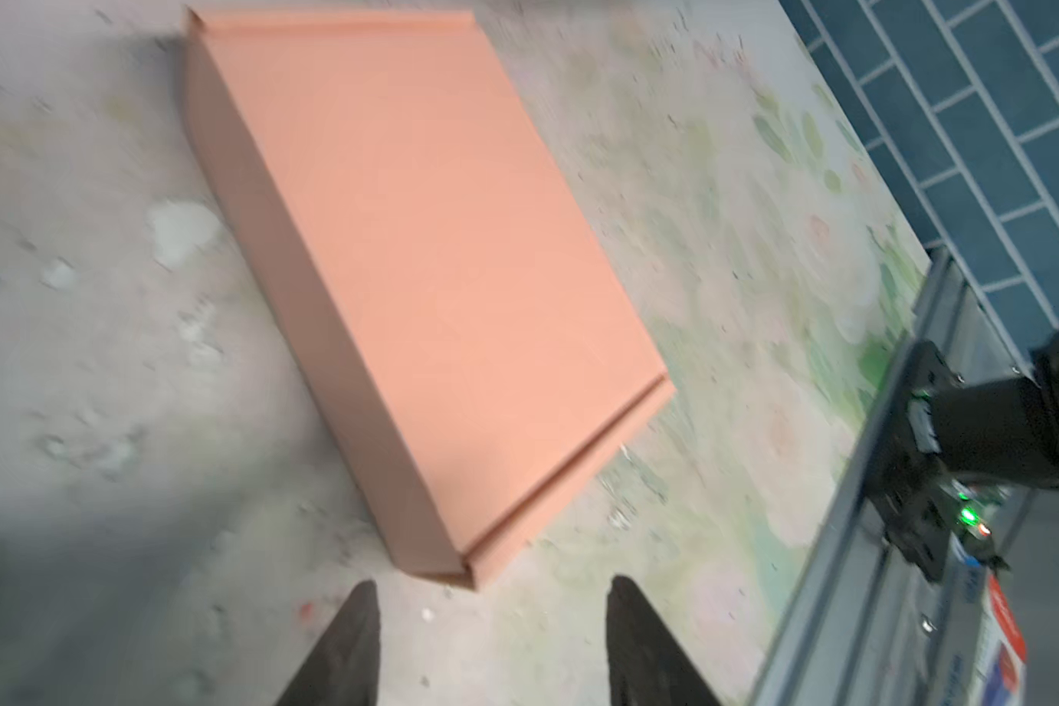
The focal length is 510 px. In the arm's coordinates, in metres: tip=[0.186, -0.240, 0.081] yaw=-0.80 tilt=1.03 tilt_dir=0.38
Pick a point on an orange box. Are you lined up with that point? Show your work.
Orange box: pixel (477, 355)
Where the gripper would land, going straight down: (351, 593)
Gap right in the image ≈ 0.014 m
Gap up in the image ≈ 0.056 m
Image right, in the arm's axes = (cos(yaw), sin(yaw)) = (cos(-0.80), sin(-0.80)) = (0.697, -0.717)
Image up, in the arm's axes = (-sin(yaw), cos(yaw)) = (0.717, 0.697)
Move = gap right × image right + gap up × image up = 0.014 × (0.697, -0.717) + 0.056 × (0.717, 0.697) = (0.050, 0.029) m
Target = tip + move = (0.186, -0.240) + (0.050, 0.029) = (0.236, -0.211) m
Distance to move = √(0.050² + 0.029²) = 0.058 m
Lined up (within 0.02 m)? 0.058 ≥ 0.02, so no
